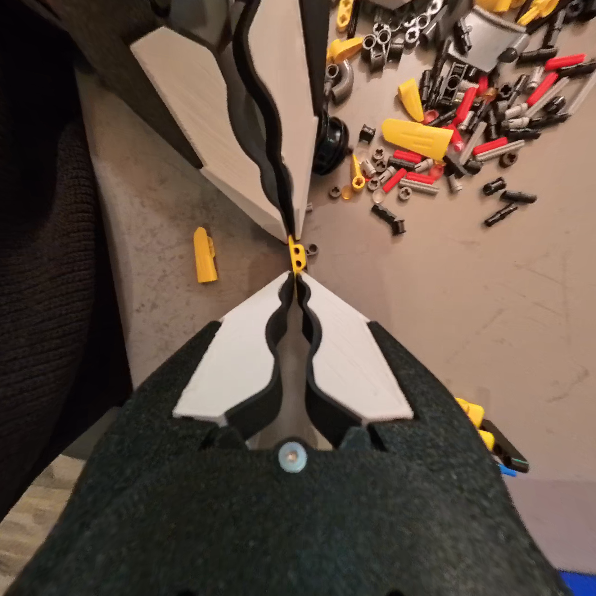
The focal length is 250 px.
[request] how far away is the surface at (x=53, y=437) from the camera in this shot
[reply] Around 18.9cm
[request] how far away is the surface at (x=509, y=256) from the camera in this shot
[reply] Around 15.0cm
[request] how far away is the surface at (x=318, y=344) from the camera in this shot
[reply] Around 9.6cm
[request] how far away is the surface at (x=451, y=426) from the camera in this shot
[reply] Around 6.2cm
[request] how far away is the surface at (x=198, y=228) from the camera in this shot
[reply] Around 17.9cm
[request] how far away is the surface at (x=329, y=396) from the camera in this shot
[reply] Around 6.9cm
